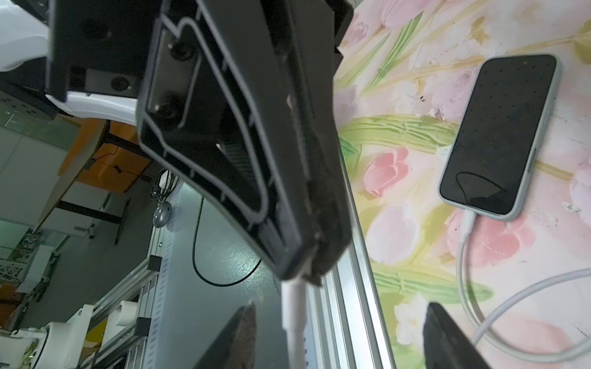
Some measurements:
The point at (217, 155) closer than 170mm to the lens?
yes
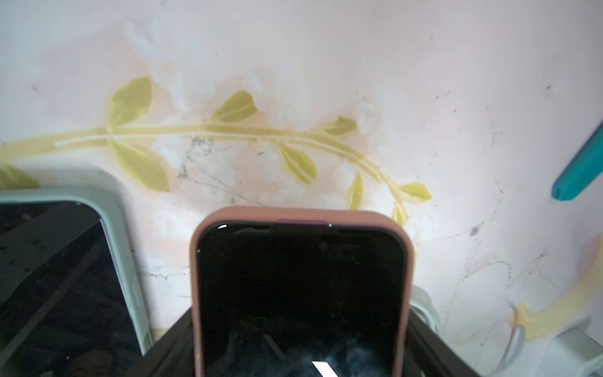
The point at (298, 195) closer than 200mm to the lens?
yes
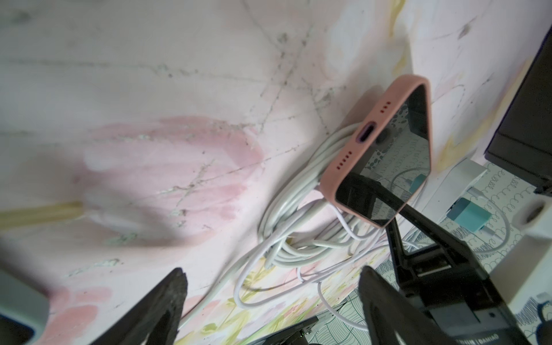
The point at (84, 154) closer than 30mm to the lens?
no
